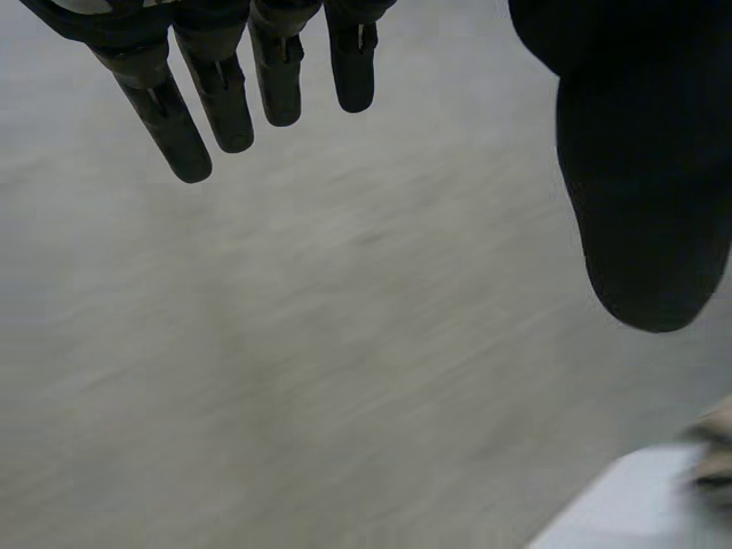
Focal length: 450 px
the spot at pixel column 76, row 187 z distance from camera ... 61.0 cm
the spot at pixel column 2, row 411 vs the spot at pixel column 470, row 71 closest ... the spot at pixel column 2, row 411
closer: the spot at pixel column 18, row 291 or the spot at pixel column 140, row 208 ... the spot at pixel column 18, row 291
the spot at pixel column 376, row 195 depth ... 82.9 cm
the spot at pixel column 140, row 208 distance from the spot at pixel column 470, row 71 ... 82.5 cm
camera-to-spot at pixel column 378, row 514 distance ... 63.6 cm
